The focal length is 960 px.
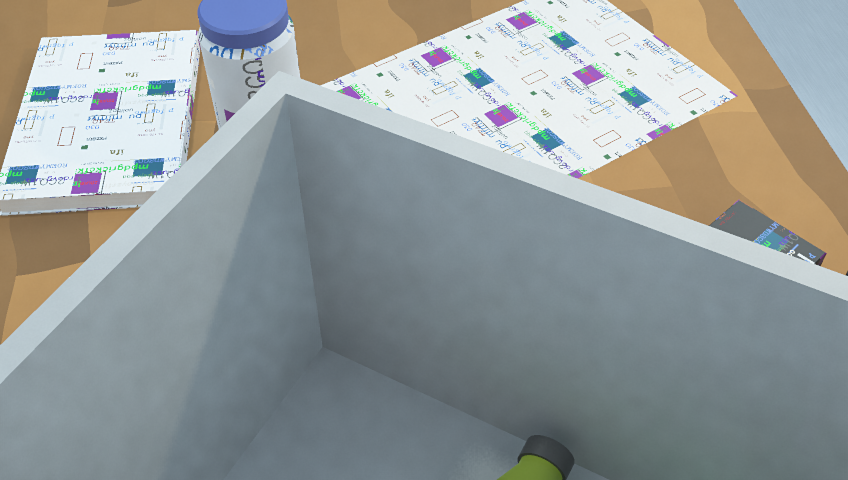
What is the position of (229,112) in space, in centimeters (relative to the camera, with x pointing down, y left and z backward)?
(-9.1, 13.9, -68.7)

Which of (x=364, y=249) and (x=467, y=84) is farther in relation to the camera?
(x=467, y=84)

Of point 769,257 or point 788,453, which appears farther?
point 788,453

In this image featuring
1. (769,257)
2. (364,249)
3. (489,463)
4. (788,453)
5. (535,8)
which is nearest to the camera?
(769,257)

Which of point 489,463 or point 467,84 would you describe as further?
point 467,84

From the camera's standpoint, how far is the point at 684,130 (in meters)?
0.784

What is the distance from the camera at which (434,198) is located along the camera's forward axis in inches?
18.76

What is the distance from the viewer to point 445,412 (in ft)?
1.991

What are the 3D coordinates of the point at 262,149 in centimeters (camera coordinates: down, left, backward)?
(-4.5, 8.0, -47.8)

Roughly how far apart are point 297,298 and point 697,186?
33.9 cm

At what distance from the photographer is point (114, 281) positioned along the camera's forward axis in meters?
0.408

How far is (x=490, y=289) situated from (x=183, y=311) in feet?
0.513

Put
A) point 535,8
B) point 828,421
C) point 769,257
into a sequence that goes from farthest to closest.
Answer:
point 535,8
point 828,421
point 769,257

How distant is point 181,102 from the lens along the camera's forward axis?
2.575 feet

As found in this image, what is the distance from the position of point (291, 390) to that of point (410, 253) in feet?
0.508

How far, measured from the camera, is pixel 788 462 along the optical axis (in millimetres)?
480

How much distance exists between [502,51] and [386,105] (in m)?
0.124

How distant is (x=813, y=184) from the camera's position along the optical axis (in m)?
0.743

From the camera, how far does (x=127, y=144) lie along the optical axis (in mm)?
752

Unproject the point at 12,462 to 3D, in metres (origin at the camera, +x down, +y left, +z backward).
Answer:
(0.090, 0.167, -0.390)

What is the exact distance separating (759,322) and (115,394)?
0.291 m

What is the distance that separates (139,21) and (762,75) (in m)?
0.559

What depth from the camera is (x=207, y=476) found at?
55.6 cm
